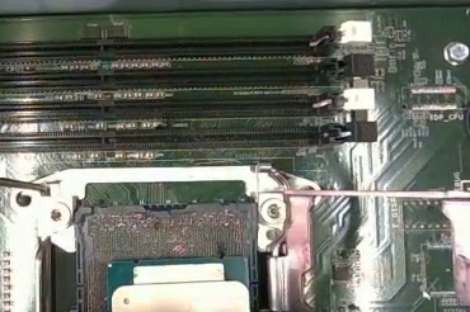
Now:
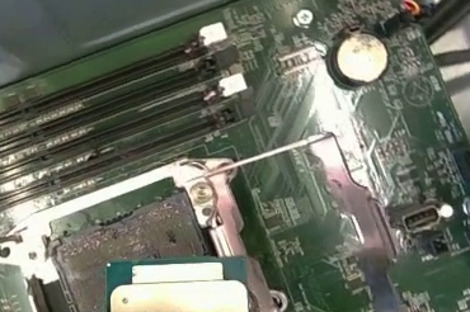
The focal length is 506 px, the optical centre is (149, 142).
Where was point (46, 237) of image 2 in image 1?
[77, 200]
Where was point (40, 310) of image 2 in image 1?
[42, 280]
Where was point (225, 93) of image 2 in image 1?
[346, 105]
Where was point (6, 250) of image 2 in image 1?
[27, 199]
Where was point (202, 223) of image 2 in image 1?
[262, 247]
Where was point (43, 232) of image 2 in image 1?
[76, 193]
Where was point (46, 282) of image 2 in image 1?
[60, 250]
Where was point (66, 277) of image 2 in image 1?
[85, 253]
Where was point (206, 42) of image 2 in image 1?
[344, 39]
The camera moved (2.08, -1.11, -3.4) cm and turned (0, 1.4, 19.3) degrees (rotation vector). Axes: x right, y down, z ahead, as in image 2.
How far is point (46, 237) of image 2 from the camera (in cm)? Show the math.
Match in image 1: (77, 200)
Lens distortion: small
Without the rotation = (77, 200) rotated by (0, -1.4, -19.3) degrees = (88, 223)
Parallax in x = 88 - 46 = 42 px
Pixels from centre = 88 - 149 = -61 px
Depth = (focal length · move right - pixels from centre · move ahead) / parallax = (506 · 2.08 - (-61) · (-3.4)) / 42 = (1052.48 - 207.4) / 42 = 845.08 / 42 = 20.1 cm
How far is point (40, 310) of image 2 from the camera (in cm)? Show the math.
Match in image 1: (42, 280)
Lens distortion: small
Without the rotation = (42, 280) rotated by (0, -1.4, -19.3) degrees = (81, 310)
Parallax in x = 81 - 40 = 41 px
Pixels from centre = 81 - 149 = -68 px
Depth = (focal length · move right - pixels from centre · move ahead) / parallax = (506 · 2.08 - (-68) · (-3.4)) / 41 = (1052.48 - 231.2) / 41 = 821.28 / 41 = 20.0 cm
